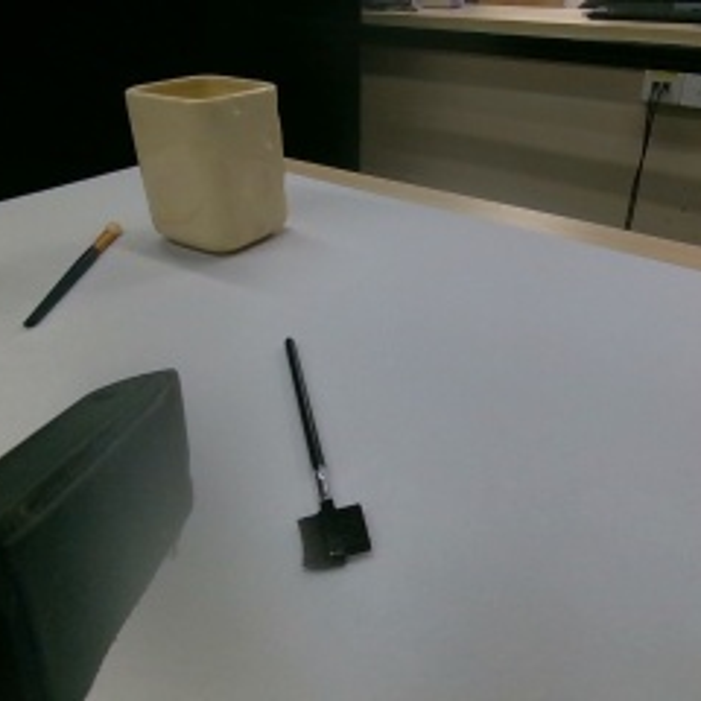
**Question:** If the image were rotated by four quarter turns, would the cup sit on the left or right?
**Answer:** Left

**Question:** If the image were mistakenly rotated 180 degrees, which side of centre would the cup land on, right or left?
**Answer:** Right

